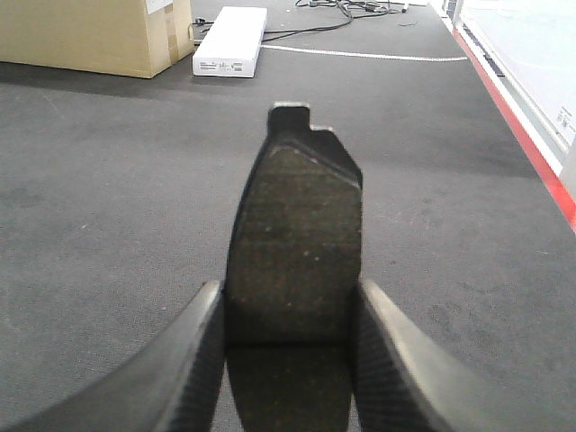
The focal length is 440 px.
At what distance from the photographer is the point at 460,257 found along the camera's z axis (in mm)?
514

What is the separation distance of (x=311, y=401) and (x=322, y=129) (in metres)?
0.074

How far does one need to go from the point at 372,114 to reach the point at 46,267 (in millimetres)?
620

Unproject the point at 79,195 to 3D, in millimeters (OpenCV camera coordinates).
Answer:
(-277, -8, 598)

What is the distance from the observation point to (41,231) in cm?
53.1

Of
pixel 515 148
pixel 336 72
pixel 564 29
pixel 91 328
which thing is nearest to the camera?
pixel 91 328

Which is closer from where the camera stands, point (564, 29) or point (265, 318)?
point (265, 318)

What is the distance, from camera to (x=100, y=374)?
374 mm

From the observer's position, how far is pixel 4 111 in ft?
2.716

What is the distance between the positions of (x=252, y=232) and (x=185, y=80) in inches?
37.49

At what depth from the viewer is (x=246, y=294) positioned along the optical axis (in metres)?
0.109

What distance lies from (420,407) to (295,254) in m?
0.050

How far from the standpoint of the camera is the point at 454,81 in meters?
1.033

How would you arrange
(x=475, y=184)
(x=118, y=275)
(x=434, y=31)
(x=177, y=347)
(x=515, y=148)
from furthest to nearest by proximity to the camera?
(x=434, y=31) → (x=515, y=148) → (x=475, y=184) → (x=118, y=275) → (x=177, y=347)

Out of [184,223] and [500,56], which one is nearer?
[184,223]

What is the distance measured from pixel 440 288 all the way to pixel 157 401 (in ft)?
1.470

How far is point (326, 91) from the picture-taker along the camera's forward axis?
96.5 cm

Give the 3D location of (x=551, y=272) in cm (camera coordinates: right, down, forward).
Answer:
(29.1, 7.8, 49.7)

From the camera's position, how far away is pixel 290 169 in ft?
0.368

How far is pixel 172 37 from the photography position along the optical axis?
3.446 feet

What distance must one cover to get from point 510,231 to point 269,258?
1.741 feet

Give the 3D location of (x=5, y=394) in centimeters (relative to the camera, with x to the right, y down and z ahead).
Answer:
(-22.4, 15.4, 35.6)

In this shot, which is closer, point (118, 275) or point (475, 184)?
point (118, 275)
